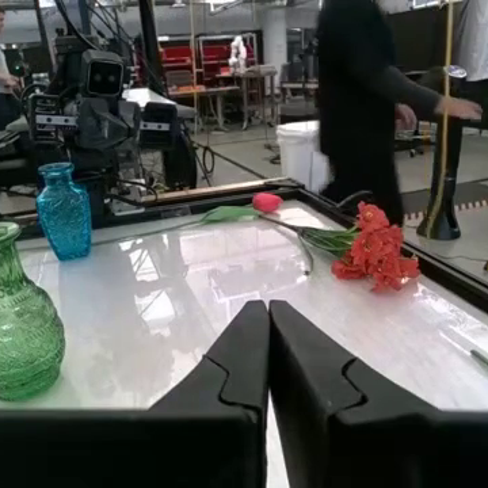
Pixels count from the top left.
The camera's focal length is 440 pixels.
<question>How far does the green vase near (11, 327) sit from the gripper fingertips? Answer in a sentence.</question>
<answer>The straight-line distance between the gripper tips and the green vase near (11, 327) is 271 mm.</answer>
